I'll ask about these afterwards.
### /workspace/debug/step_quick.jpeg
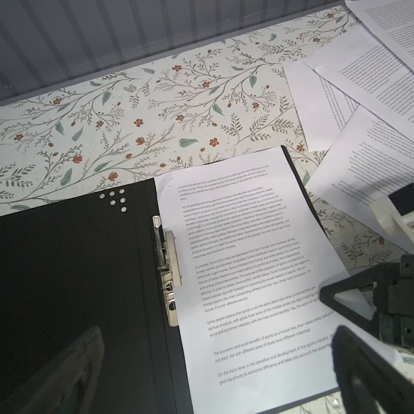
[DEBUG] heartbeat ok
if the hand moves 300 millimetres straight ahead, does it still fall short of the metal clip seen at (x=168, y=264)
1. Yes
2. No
2
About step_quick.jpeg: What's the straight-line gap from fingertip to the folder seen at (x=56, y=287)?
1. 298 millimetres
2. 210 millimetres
1
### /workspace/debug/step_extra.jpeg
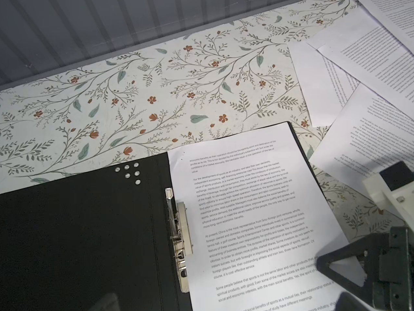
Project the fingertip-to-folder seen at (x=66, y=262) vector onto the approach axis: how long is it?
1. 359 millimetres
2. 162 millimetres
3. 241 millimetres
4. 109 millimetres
2
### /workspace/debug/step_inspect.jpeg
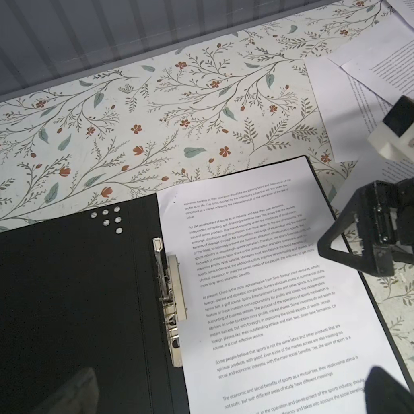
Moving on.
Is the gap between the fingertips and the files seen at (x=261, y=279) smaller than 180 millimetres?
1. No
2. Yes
1
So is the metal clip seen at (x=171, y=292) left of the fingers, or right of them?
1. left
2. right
1
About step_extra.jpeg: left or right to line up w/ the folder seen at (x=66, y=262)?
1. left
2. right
1
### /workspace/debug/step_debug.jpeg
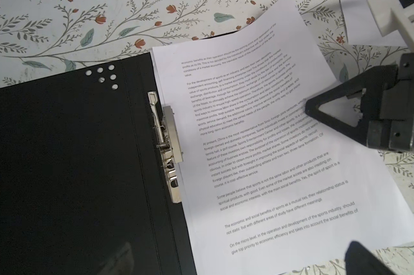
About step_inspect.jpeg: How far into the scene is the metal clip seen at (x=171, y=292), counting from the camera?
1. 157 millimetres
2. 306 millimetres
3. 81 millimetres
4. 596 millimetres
2
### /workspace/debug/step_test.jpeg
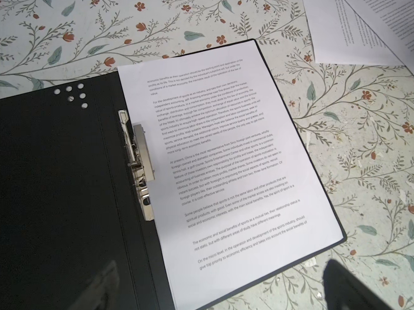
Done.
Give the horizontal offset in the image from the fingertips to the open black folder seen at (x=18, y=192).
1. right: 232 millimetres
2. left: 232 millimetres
2
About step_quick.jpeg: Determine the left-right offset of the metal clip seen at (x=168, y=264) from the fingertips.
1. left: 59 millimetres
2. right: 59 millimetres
1
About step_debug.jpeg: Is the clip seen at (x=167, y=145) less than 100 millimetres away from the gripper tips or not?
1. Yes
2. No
2
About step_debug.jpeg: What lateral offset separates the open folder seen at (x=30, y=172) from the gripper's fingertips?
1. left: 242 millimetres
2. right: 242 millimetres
1
